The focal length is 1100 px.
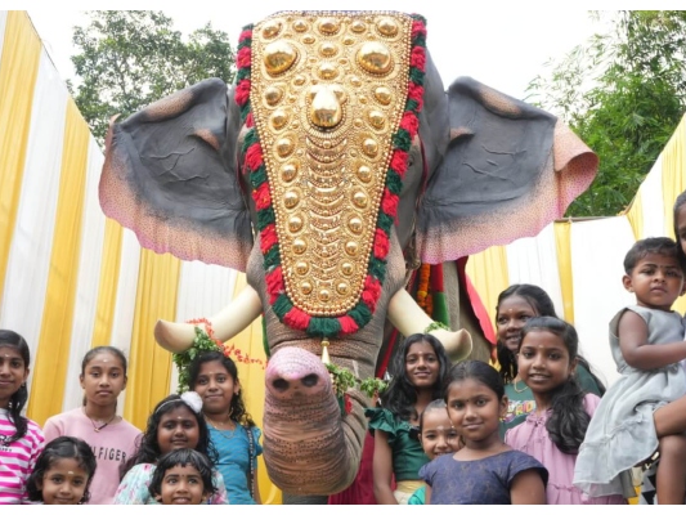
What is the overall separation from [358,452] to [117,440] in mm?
1054

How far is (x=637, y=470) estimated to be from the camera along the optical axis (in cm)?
279

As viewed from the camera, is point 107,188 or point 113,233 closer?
point 107,188

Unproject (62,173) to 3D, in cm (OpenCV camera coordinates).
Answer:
(-133, -40, 522)

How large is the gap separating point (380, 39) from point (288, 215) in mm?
827

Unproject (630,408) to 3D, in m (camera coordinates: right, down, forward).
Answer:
(0.63, 0.33, 2.41)

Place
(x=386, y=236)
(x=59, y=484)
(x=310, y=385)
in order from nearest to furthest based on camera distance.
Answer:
(x=310, y=385) < (x=59, y=484) < (x=386, y=236)

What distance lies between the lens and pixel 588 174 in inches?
160

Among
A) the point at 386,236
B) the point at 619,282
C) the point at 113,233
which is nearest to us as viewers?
the point at 386,236

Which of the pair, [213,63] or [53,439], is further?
[213,63]

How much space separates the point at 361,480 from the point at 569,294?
4.98 meters

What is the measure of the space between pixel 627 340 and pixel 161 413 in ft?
4.58

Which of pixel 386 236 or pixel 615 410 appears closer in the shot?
pixel 615 410

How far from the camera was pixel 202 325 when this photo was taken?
3.46m

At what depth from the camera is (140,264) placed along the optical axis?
6.89m

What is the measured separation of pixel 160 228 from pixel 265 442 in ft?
6.46

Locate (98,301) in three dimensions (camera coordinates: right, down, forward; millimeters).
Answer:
(-1339, 243, 6017)

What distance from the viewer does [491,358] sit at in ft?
16.4

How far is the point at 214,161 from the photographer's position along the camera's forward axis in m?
4.34

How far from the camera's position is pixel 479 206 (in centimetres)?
430

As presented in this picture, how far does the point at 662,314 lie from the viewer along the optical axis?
8.51 feet

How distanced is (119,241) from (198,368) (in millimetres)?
2943

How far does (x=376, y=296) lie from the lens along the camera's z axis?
3.34 meters
